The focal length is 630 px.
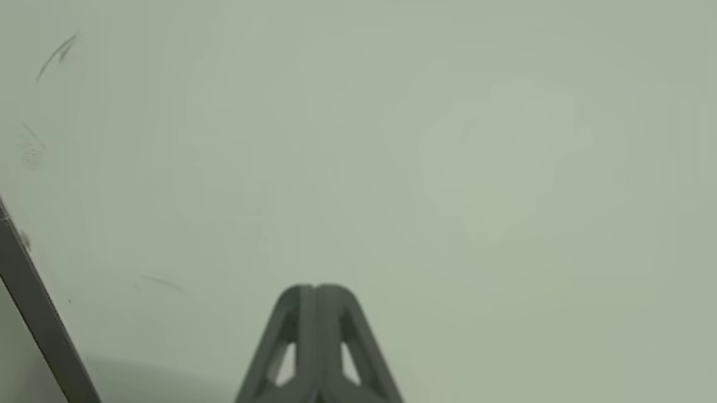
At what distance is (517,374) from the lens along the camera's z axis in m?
0.69

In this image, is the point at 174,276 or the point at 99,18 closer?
the point at 99,18

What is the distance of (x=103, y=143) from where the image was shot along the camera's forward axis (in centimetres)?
59.1

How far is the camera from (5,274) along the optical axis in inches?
26.65

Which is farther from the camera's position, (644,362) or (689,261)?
(644,362)

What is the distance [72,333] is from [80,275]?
3.63 inches

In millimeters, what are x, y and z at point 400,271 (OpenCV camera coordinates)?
(42, 71, 638)

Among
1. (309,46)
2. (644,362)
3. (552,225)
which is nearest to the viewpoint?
(309,46)

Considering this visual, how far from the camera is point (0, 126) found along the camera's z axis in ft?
1.94

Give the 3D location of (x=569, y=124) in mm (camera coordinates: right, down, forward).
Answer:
(176, -63, 540)

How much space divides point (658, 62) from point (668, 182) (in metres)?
0.11

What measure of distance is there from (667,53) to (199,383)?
0.59 m

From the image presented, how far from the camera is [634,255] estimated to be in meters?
0.60

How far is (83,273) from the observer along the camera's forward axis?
2.212 feet

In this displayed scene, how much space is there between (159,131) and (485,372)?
0.42 m

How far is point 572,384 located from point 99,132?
0.55m

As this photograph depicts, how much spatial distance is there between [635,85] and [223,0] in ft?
1.11

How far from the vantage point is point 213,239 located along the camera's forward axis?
2.093ft

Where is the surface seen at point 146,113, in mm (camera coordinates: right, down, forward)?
(-192, -80, 572)

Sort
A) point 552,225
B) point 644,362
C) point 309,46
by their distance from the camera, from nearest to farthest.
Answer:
point 309,46, point 552,225, point 644,362

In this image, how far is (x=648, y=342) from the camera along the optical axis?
2.126 ft

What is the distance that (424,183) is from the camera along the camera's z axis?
0.58 m

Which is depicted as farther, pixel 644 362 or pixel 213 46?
pixel 644 362
